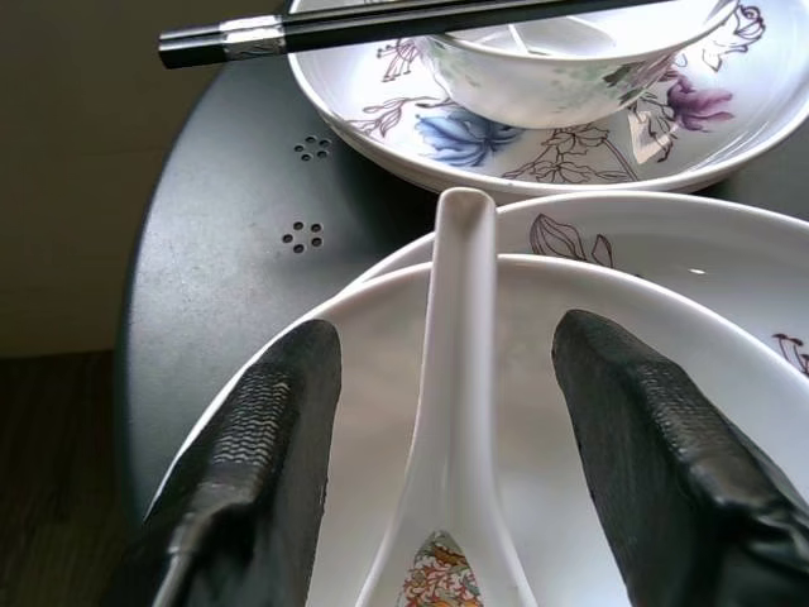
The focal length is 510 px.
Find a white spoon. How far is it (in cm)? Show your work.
Position in the image: (450, 496)
Edges: (446, 191), (446, 531)
Span in pixels = 531 - 191 = 340 px
Actual span ≈ 7.6 cm
Depth = focal length * actual span / span in pixels = 510 * 7.6 / 340 = 11.4 cm
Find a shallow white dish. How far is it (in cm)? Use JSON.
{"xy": [372, 372], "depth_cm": 13.2}
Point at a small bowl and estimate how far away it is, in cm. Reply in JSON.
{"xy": [594, 62], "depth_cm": 16.1}
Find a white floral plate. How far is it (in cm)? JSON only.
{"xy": [731, 98], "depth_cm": 20.7}
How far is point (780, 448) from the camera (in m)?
0.112
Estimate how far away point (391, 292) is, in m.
0.130
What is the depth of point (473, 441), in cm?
11.0
